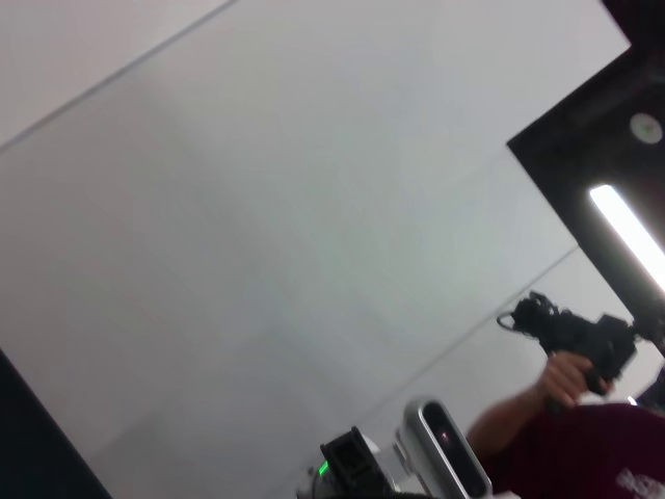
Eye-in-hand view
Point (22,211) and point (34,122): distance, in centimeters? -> 10.6
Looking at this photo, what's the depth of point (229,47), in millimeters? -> 816
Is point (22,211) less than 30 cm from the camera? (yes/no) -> No
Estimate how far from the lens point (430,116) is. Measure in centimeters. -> 89.9
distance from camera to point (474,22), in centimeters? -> 92.5
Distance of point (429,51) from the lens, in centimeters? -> 90.2
